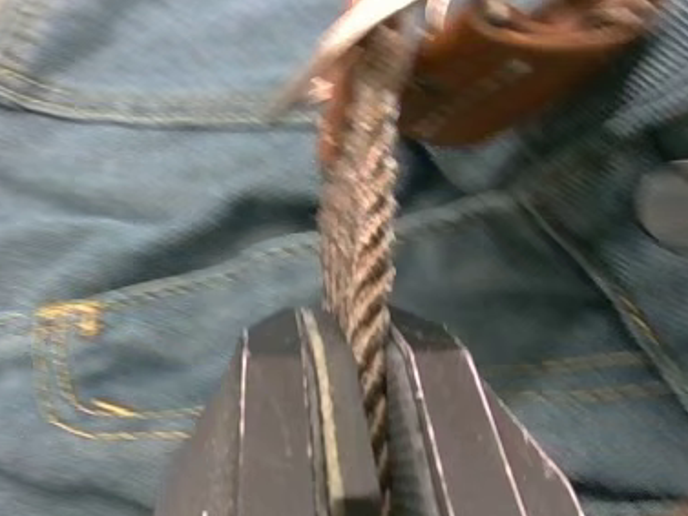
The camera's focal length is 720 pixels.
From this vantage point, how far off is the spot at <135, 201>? 19 centimeters
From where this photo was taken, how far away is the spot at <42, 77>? 23 centimeters
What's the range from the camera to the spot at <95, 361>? 16 centimeters
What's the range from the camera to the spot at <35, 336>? 17 centimeters
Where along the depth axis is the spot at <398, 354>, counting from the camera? 7 centimeters
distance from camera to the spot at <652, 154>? 12 centimeters
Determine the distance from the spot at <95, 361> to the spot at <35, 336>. 2 centimeters
